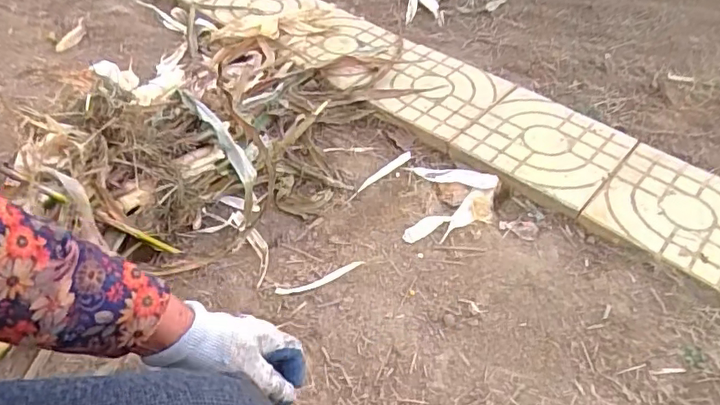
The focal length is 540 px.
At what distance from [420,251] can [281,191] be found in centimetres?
28.4

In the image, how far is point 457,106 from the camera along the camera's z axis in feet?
4.014

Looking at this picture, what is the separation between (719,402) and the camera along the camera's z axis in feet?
2.525

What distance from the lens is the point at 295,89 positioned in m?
1.276

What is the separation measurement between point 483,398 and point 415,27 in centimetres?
110.9

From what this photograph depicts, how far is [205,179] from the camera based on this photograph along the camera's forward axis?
3.000 feet

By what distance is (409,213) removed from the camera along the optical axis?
102.6cm

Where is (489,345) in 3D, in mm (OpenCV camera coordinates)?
(202, 222, 832)

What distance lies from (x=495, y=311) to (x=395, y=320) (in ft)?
0.560

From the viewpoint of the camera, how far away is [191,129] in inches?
35.02

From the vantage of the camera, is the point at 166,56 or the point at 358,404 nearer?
the point at 358,404

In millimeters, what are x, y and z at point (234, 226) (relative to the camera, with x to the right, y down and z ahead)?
(-225, 42, 958)

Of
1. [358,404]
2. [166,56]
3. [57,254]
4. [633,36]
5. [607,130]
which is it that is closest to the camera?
[57,254]

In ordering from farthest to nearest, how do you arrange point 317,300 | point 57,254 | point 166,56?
point 166,56 > point 317,300 > point 57,254

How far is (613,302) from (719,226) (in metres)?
0.286

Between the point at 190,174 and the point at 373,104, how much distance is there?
49.0 cm

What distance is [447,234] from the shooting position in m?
0.998

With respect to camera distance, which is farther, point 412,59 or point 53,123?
point 412,59

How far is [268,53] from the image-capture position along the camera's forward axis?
1291mm

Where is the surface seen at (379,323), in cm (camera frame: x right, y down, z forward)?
(3.1, 19.0, 84.0)

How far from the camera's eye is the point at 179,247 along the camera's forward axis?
0.925 metres

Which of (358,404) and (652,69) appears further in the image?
(652,69)

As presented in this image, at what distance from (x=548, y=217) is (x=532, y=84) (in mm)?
449
